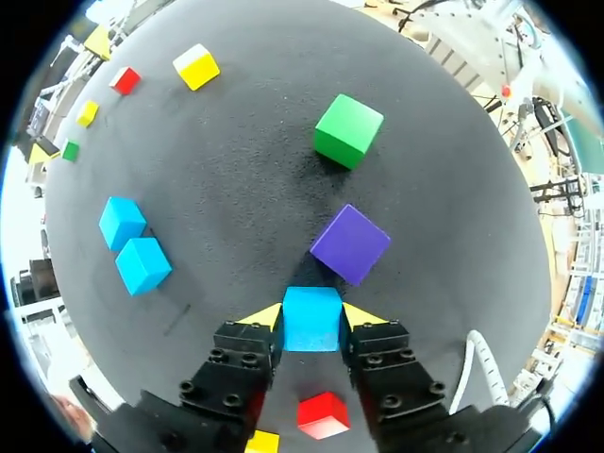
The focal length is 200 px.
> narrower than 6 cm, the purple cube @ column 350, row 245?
Yes
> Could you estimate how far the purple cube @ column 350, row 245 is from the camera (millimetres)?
94
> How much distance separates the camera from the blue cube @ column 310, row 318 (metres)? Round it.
0.10
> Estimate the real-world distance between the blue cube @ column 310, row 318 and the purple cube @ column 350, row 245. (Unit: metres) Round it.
0.04
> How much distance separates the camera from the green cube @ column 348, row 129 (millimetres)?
95
